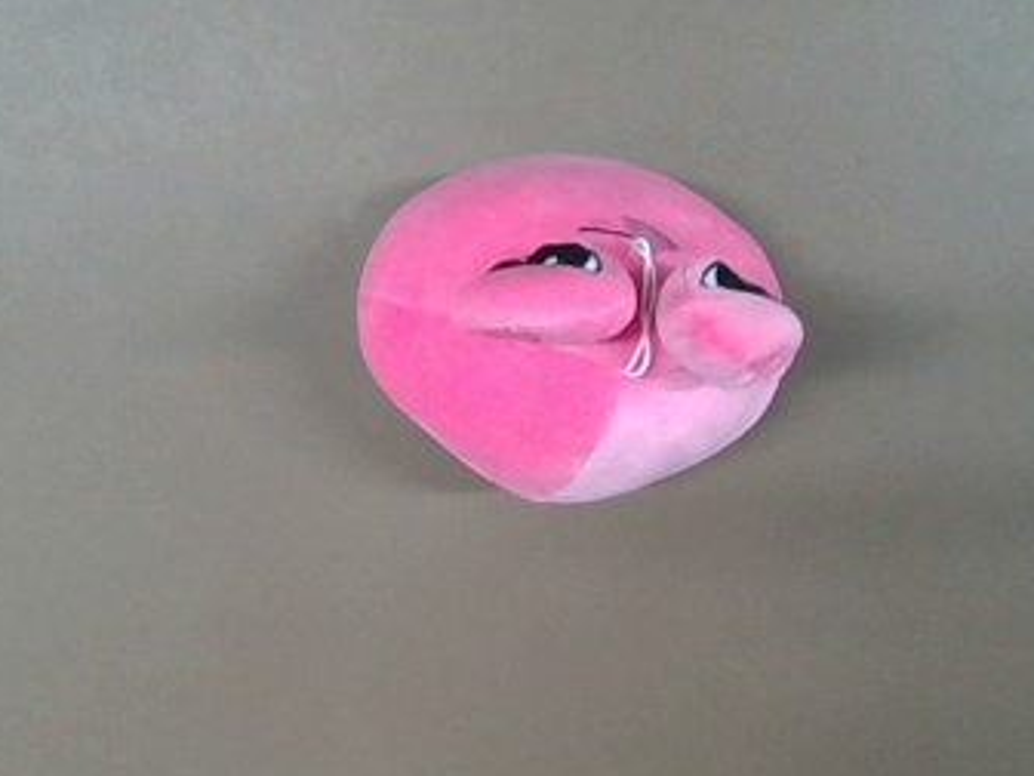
Operator: width of the pink toy (centimeters)?
Robot: 16.8 cm
Operator: What is the distance between the camera and the pink toy (centimeters)?
Robot: 40.6 cm
